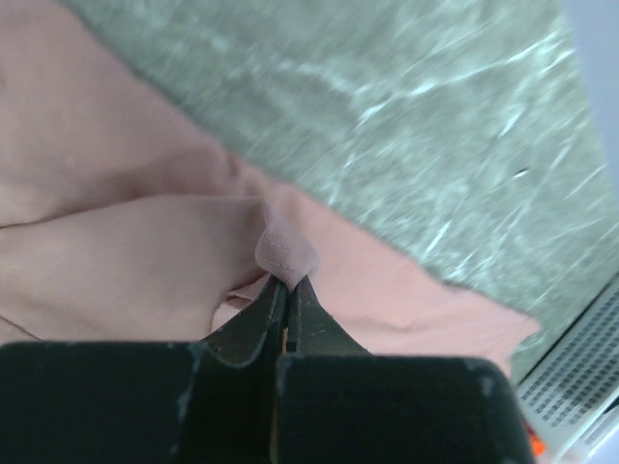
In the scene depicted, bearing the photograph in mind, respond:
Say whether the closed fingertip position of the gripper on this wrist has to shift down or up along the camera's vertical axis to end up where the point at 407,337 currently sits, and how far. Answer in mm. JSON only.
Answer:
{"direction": "down", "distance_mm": 86}

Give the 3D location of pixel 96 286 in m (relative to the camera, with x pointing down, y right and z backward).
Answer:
(0.027, -0.111, -0.197)

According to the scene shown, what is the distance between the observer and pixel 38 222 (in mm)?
176

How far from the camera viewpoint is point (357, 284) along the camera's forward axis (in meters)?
0.307

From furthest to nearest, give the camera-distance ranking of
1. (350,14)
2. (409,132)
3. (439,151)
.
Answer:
(439,151) > (409,132) > (350,14)

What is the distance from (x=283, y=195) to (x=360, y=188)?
5.8 cm

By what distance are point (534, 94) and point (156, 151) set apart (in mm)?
292

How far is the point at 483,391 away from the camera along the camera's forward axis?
3.1cm

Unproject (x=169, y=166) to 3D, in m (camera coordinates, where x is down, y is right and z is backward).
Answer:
(-0.035, -0.071, -0.194)

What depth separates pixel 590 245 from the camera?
500 mm

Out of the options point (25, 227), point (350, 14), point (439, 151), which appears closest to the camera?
point (25, 227)

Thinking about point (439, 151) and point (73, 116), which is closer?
point (73, 116)

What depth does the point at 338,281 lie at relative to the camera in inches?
11.61

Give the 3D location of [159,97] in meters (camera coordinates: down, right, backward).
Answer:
(-0.064, -0.070, -0.176)

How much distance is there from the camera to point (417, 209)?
0.301 meters

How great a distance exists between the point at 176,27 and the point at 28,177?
94mm

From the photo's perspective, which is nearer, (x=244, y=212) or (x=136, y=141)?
(x=136, y=141)

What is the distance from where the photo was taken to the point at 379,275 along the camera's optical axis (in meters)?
0.316

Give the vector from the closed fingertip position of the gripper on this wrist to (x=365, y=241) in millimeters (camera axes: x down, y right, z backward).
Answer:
(-13, 49, -139)

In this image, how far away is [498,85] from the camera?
279 millimetres

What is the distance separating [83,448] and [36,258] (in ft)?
0.616

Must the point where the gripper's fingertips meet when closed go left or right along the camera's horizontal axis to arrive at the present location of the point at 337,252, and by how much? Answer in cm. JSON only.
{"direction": "right", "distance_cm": 2.7}

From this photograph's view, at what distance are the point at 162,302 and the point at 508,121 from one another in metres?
0.291

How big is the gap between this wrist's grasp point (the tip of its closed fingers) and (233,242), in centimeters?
8.0

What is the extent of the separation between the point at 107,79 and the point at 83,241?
78mm

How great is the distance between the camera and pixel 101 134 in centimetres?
17.2

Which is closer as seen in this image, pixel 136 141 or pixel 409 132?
pixel 136 141
